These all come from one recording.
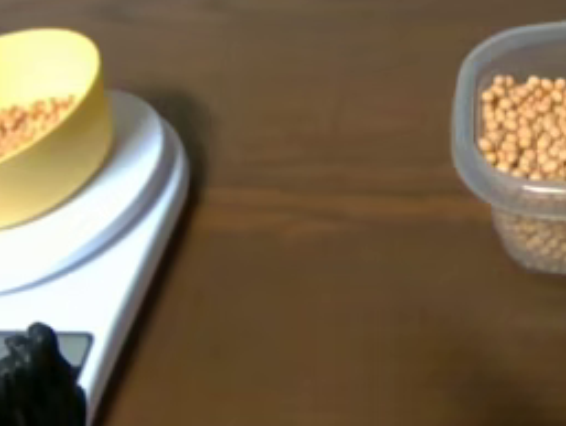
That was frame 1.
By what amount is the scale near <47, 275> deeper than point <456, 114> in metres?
0.058 metres.
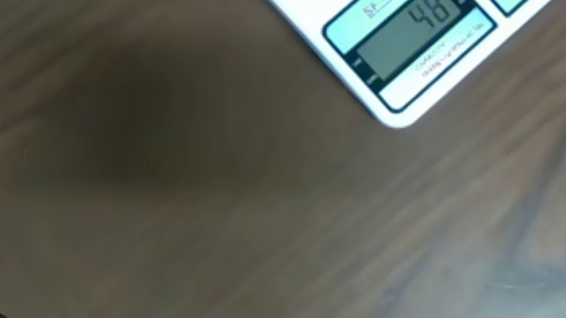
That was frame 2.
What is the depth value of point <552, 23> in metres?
0.321 metres.
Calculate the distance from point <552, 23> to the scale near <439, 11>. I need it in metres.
0.062 metres.
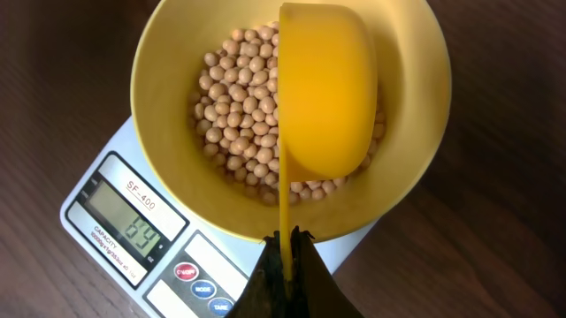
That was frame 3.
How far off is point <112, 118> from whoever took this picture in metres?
0.201 metres.
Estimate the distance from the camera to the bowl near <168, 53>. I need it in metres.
0.122 metres.
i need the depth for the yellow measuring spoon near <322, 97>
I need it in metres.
0.089 metres.
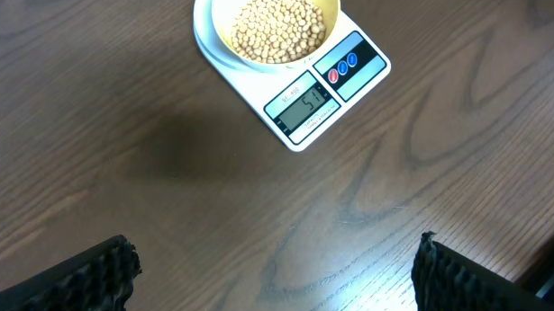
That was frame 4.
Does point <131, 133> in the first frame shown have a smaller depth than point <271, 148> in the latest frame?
No.
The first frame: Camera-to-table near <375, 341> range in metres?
0.319 metres.
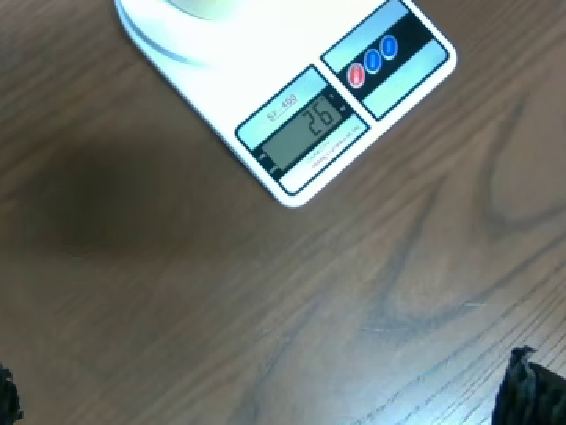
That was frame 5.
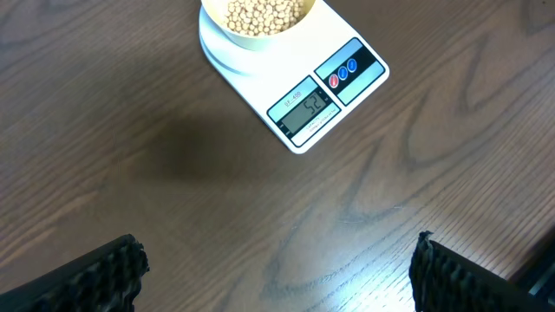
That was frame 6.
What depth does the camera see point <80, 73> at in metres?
0.354 metres.
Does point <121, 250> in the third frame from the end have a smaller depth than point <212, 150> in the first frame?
Yes.
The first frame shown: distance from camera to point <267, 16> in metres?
0.537 metres.
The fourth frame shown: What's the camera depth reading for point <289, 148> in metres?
0.313 metres.
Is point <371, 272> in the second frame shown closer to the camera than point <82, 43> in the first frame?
Yes.
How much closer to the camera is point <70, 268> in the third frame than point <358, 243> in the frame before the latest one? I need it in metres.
0.131 metres.
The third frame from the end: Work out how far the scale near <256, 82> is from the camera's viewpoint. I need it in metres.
0.318 metres.
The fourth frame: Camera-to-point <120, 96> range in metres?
0.343 metres.
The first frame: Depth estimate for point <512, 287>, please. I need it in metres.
0.317 metres.
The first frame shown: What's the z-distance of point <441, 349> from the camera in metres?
0.307 metres.
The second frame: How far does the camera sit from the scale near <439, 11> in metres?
0.311 metres.
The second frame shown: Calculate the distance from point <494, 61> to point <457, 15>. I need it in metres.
0.032 metres.
